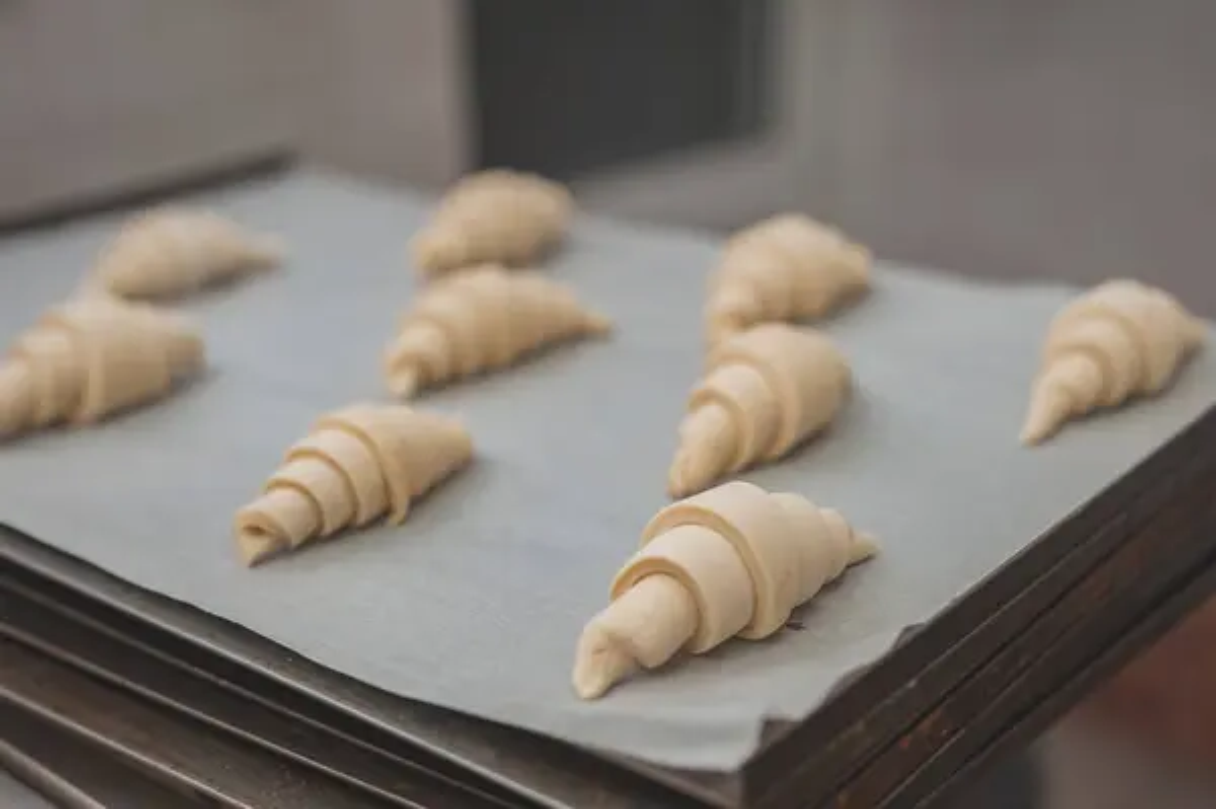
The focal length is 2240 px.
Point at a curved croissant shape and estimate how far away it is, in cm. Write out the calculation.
Position in the image: (712, 578)
Endpoints: (574, 664), (838, 513)
Apparent size = √((838 − 574)² + (664 − 513)²) = 304 px
Physical size ≈ 11.5 cm
Distance from the camera = focal length × physical size / apparent size = 2240 × 11.5 / 304 = 84.7 cm
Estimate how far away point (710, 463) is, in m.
0.988
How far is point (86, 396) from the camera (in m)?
1.103
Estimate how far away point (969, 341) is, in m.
1.144
